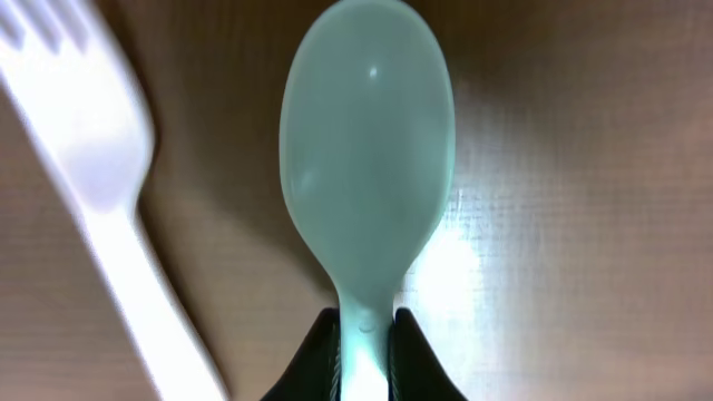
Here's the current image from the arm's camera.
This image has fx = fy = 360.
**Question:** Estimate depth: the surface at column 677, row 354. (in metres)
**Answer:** It's roughly 0.108 metres from the lens.

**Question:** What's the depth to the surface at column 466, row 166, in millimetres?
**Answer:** 79 millimetres.

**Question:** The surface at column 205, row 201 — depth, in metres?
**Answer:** Somewhere near 0.087 metres.

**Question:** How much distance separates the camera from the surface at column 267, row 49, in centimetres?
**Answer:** The depth is 6.8 centimetres.

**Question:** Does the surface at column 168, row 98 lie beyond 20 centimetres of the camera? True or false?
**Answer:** false

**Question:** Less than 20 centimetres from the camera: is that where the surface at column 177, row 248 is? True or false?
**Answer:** true

